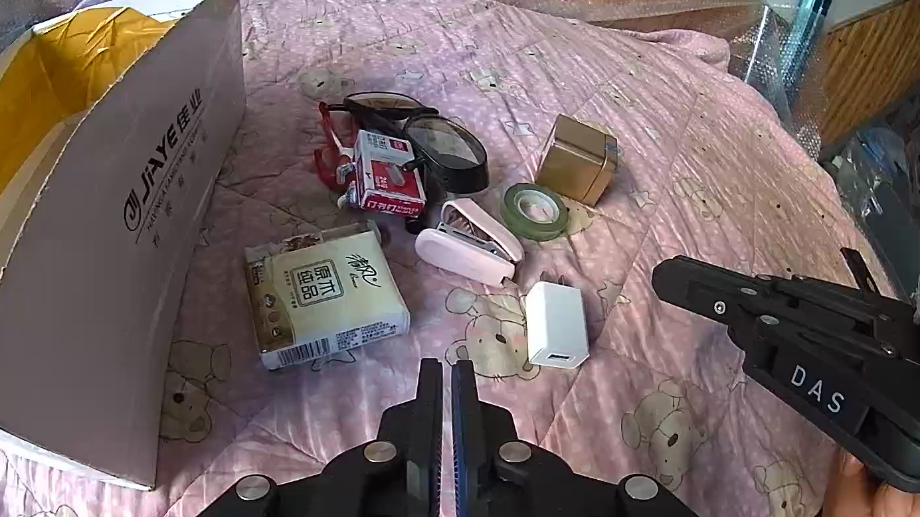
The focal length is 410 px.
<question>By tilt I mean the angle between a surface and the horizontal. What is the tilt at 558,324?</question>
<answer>6°</answer>
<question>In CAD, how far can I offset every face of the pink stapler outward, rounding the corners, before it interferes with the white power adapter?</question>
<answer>1.4 centimetres</answer>
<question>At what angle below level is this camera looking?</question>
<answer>50°</answer>
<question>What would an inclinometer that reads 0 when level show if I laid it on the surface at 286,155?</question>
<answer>0°</answer>
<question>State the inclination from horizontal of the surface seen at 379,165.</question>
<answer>11°</answer>
